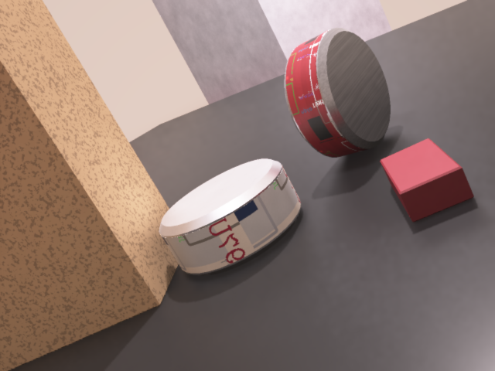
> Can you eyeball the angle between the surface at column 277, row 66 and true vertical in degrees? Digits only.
0
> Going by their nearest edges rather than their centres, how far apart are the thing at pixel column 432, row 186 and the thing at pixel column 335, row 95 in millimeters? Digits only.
50
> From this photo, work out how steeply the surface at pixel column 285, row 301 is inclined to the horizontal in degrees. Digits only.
0
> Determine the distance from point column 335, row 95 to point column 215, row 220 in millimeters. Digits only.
112
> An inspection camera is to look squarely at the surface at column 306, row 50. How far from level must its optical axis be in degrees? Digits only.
65
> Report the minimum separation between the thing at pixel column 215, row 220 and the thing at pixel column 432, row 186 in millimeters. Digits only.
54
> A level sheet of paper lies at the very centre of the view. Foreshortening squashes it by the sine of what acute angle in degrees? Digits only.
14
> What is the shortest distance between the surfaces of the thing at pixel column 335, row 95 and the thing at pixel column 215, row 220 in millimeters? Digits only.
29
